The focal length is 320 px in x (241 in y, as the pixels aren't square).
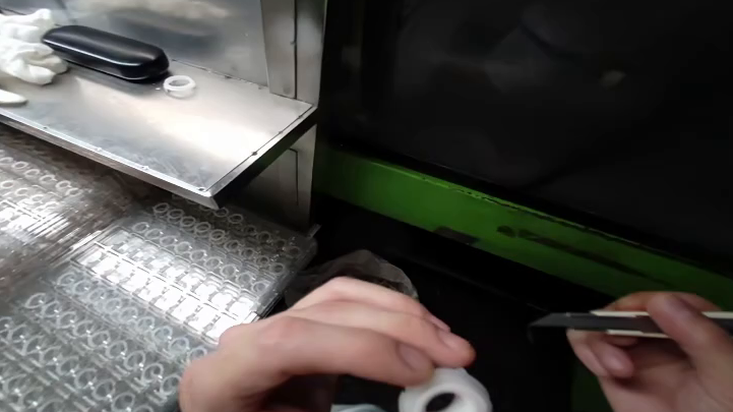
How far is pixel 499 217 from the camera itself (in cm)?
58.0

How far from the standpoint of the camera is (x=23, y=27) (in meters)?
0.265

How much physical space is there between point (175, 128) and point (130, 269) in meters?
0.395

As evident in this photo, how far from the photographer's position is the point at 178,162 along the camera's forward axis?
0.723 ft

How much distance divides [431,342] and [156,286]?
52.2 cm

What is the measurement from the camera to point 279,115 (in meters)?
0.273

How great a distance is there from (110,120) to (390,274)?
2.585 ft

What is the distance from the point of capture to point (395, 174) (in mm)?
561

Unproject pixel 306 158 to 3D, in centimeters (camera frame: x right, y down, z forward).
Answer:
(-7.2, -7.5, 37.1)

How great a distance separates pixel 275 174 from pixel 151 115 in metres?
0.196

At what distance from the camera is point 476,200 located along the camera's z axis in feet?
1.816

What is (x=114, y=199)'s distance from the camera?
534mm

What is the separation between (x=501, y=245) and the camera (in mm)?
654

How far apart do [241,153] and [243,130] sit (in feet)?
0.113

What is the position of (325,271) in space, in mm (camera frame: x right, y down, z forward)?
(-120, 242, 909)

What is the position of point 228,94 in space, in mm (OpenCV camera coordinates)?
(-132, -141, 285)

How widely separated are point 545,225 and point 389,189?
267mm

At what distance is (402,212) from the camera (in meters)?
0.662
